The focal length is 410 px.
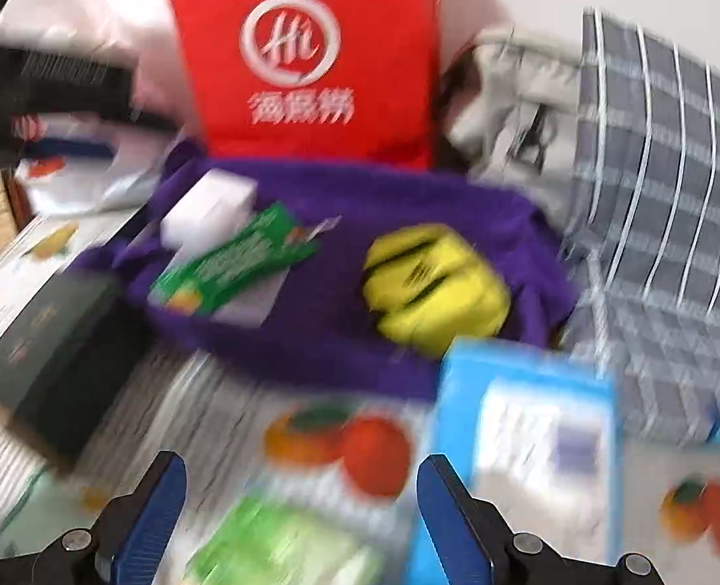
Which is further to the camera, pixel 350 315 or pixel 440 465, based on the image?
pixel 350 315

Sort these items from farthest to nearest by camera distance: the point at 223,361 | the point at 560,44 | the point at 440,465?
the point at 560,44
the point at 223,361
the point at 440,465

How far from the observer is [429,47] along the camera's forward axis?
0.962ft

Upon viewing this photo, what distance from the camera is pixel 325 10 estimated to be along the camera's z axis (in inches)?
10.93

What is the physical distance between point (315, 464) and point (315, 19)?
32.8 centimetres

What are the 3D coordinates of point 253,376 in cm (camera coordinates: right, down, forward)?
(-6.4, 5.0, 23.8)

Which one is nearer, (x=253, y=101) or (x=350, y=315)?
(x=350, y=315)

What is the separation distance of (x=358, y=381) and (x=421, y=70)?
25.1 centimetres

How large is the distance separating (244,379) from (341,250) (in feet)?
0.436

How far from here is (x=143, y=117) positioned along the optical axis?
16.9 centimetres

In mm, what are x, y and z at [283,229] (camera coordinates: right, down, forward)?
(-60, -51, 326)

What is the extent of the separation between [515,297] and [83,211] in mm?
452

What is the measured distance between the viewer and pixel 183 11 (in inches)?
11.47

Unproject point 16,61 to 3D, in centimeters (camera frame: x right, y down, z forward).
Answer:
(-11.4, -9.1, 9.0)

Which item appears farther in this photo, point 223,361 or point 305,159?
point 305,159

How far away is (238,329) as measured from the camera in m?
0.224

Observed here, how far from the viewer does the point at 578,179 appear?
0.258 m

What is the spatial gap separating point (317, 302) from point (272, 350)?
0.068 metres

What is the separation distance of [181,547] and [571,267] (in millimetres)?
305

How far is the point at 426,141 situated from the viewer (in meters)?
0.350

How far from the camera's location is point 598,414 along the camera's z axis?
0.157 metres

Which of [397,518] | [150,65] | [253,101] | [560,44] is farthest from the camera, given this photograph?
[150,65]

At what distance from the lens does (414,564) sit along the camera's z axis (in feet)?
0.388
